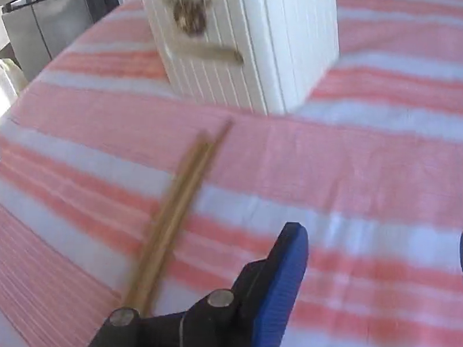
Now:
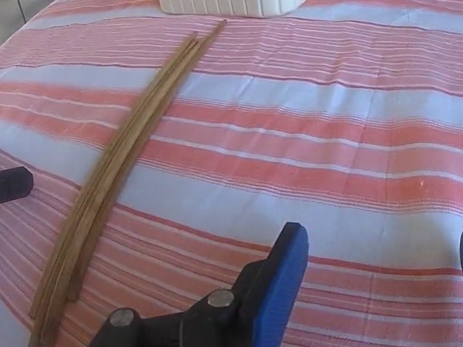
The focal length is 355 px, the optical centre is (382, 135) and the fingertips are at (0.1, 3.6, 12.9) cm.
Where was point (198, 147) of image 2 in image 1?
[214, 270]
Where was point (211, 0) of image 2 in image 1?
[218, 91]
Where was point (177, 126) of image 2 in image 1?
[195, 243]
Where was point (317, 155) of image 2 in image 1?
[314, 288]
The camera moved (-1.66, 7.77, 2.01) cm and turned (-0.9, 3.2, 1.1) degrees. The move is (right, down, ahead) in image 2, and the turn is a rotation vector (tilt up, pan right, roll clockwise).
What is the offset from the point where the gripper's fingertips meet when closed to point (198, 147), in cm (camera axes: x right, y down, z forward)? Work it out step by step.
Match in image 1: (214, 270)
Lens distortion: too large to triangulate
Depth: about 16.5 cm
Right of the camera: about -9.5 cm
Down from the camera: about 0.6 cm
From the fingertips = (right, down, depth) - fingertips = (-9.5, 0.6, 16.5) - (0.1, 3.6, 12.9) = (-9.6, -3.0, 3.6) cm
Would the fingertips close on that exact spot? no
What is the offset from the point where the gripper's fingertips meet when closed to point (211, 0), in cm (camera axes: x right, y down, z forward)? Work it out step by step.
Match in image 1: (218, 91)
Lens distortion: too large to triangulate
Depth: about 26.4 cm
Right of the camera: about -14.7 cm
Down from the camera: about -11.7 cm
From the fingertips = (right, down, depth) - fingertips = (-14.7, -11.7, 26.4) - (0.1, 3.6, 12.9) = (-14.8, -15.3, 13.5) cm
Would the fingertips close on that exact spot? no
